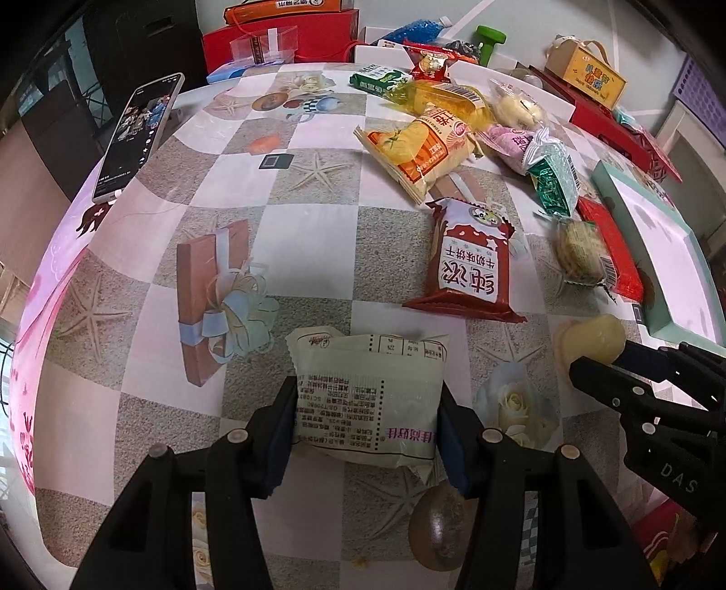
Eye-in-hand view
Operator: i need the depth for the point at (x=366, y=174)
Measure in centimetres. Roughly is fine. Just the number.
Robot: 19
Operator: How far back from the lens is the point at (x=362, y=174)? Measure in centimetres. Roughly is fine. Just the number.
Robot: 19
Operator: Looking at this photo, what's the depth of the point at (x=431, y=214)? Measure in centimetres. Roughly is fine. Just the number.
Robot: 17
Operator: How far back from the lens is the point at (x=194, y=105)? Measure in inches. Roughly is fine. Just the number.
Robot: 10
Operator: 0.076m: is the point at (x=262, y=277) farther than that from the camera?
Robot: yes
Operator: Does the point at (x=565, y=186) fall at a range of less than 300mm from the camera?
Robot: yes
